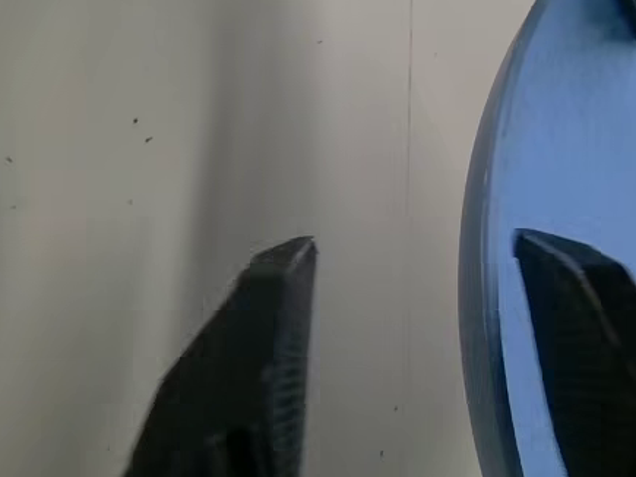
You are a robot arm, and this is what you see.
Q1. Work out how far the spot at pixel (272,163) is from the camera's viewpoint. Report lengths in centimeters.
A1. About 23.7 centimeters.

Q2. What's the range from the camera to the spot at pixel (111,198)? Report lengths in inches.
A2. It's roughly 7.7 inches from the lens.

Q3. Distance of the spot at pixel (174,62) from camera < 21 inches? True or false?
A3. True.

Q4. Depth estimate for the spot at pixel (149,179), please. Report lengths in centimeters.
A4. It's about 20.5 centimeters away.

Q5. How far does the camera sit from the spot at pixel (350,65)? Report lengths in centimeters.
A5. It's about 28.0 centimeters away.

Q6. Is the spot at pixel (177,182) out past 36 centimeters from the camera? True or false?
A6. False.

